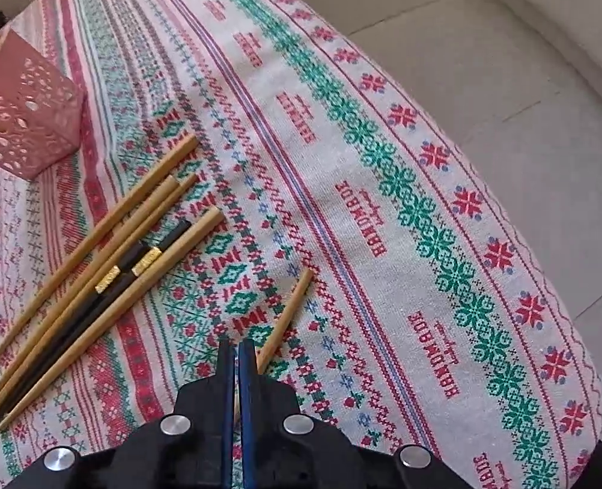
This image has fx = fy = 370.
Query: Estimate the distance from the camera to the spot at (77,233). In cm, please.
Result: 21.4
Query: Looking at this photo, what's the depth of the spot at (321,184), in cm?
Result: 18.2
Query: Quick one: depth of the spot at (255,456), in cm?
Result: 7.1
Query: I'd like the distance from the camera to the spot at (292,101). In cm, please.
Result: 20.4
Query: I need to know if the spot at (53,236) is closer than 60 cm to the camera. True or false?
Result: true
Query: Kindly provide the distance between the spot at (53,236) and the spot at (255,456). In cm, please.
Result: 23.1
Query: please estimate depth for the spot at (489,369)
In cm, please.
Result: 13.9
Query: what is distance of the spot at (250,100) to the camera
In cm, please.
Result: 21.2
